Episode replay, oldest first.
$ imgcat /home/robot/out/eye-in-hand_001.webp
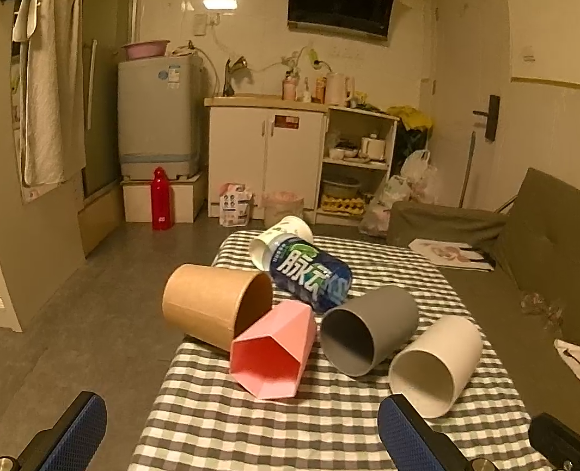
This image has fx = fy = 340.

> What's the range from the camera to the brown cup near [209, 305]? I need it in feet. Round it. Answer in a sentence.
Seen from the camera, the brown cup near [209, 305] lies at a depth of 1 ft.
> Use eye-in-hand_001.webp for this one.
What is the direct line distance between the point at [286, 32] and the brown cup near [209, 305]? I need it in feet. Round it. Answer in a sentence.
Measured point to point, the point at [286, 32] and the brown cup near [209, 305] are 8 ft apart.
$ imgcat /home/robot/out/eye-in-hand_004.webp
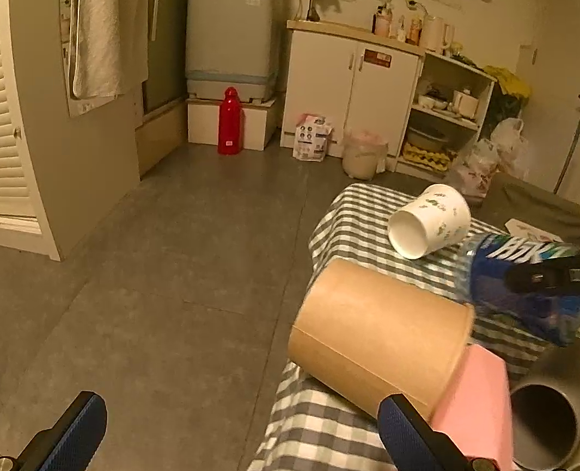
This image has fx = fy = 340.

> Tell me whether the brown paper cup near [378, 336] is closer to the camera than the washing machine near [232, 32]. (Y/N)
Y
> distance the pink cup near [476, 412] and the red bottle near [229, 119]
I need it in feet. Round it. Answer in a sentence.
Between the pink cup near [476, 412] and the red bottle near [229, 119], the distance is 6 ft.
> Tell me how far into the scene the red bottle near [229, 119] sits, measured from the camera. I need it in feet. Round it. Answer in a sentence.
From the viewpoint of this photo, the red bottle near [229, 119] is 6 ft away.
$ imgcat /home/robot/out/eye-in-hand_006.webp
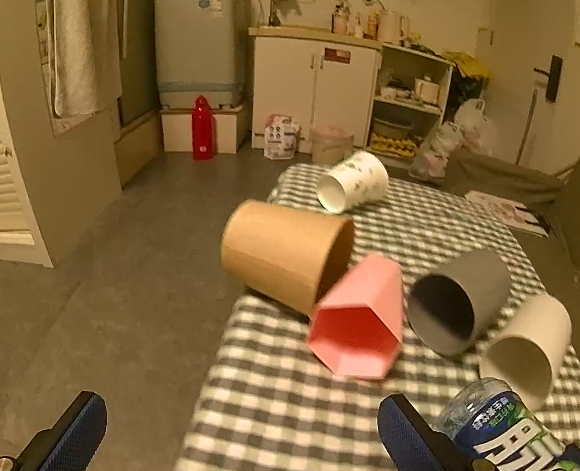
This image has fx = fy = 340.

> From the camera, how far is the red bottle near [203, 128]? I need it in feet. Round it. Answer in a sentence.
Measured from the camera, the red bottle near [203, 128] is 6 ft away.
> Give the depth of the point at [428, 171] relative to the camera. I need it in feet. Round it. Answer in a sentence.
Looking through the camera, the point at [428, 171] is about 6 ft away.
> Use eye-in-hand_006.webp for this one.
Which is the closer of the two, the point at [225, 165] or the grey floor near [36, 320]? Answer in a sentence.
When the point at [225, 165] and the grey floor near [36, 320] are compared by distance to the camera, the closer is the grey floor near [36, 320].
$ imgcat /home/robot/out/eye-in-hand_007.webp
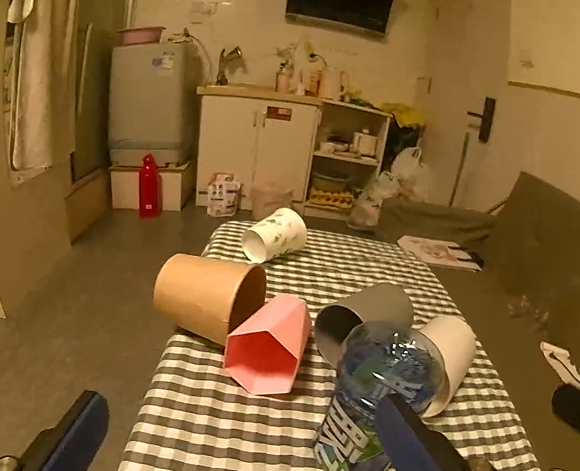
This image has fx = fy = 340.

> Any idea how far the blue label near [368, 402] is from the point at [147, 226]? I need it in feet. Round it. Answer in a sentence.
The 3D distance between the blue label near [368, 402] and the point at [147, 226] comes to 6 ft.
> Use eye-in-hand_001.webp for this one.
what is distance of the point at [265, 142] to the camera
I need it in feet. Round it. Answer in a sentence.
The distance between the lens and the point at [265, 142] is 7 ft.
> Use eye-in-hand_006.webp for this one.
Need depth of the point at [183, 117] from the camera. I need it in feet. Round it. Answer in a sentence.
The camera's distance to the point at [183, 117] comes out to 6 ft.
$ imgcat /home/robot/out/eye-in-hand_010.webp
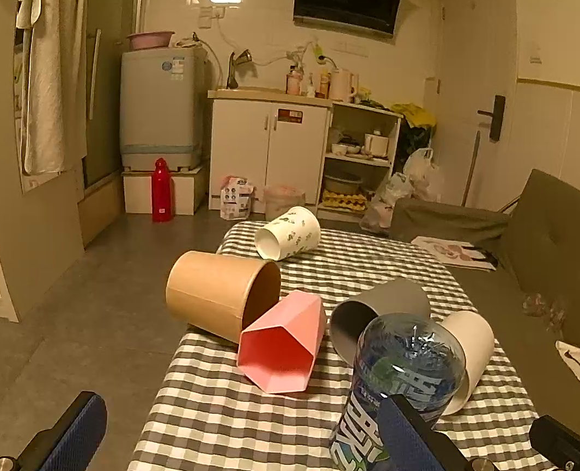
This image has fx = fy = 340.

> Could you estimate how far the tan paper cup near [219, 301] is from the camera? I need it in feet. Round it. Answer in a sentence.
The camera's distance to the tan paper cup near [219, 301] comes out to 1 ft.
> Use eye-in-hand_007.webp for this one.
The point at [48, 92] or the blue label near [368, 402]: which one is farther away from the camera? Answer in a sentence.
Given the point at [48, 92] and the blue label near [368, 402], the farther one from the lens is the point at [48, 92].
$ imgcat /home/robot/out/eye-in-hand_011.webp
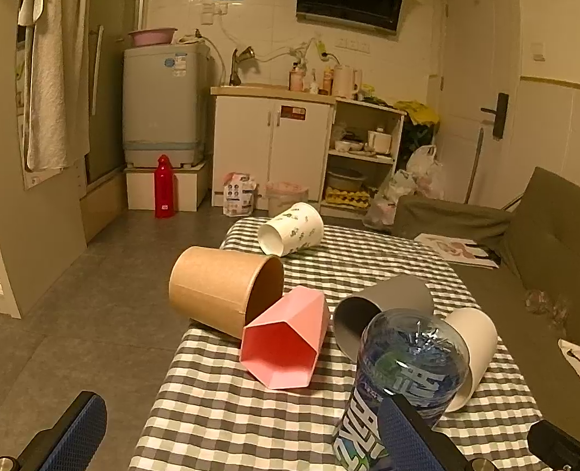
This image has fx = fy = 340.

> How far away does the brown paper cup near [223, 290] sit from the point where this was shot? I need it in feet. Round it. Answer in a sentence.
In camera coordinates, the brown paper cup near [223, 290] has a depth of 1 ft.
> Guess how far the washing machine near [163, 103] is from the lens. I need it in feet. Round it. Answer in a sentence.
The z-distance from the camera to the washing machine near [163, 103] is 6 ft.
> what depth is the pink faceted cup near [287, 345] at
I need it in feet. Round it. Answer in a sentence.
The camera sees the pink faceted cup near [287, 345] at a depth of 1 ft.
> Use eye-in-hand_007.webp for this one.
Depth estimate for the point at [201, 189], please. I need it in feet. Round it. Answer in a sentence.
The z-distance from the camera to the point at [201, 189] is 7 ft.
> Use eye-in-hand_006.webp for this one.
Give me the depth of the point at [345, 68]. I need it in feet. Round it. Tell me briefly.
The scene depth at the point at [345, 68] is 6 ft.
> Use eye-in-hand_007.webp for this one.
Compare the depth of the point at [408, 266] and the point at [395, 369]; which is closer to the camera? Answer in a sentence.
For the point at [408, 266] versus the point at [395, 369], closer to the camera is the point at [395, 369].
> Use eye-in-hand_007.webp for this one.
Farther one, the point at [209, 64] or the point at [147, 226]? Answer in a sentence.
As for the point at [209, 64] and the point at [147, 226], the farther away is the point at [209, 64].
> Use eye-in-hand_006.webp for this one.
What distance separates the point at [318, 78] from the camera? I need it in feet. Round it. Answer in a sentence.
The camera is separated from the point at [318, 78] by 6 ft.
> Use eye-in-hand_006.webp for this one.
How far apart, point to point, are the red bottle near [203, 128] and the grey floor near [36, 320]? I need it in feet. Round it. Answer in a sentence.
The segment joining the red bottle near [203, 128] and the grey floor near [36, 320] has a length of 5 ft.
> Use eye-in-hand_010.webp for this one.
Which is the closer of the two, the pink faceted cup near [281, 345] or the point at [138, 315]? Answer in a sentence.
Of the point at [138, 315] and the pink faceted cup near [281, 345], the one nearer the lens is the pink faceted cup near [281, 345].
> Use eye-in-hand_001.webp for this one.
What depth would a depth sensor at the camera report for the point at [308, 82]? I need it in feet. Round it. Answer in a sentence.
The distance from the camera to the point at [308, 82] is 7 ft.
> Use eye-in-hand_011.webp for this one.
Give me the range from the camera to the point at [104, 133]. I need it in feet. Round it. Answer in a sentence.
The image puts the point at [104, 133] at a depth of 5 ft.
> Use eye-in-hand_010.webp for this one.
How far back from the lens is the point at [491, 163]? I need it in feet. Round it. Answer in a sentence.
From the lens, the point at [491, 163] is about 5 ft away.
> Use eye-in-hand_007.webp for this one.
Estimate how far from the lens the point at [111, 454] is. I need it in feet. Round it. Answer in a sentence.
The camera is separated from the point at [111, 454] by 2 ft.
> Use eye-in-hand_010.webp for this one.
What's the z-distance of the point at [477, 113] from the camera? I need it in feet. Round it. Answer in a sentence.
Seen from the camera, the point at [477, 113] lies at a depth of 5 ft.
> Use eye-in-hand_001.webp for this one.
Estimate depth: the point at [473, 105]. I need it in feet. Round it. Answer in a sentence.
Measured from the camera, the point at [473, 105] is 5 ft away.
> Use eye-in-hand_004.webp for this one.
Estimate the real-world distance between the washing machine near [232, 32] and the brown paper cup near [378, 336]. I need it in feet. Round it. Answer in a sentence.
The segment joining the washing machine near [232, 32] and the brown paper cup near [378, 336] has a length of 6 ft.
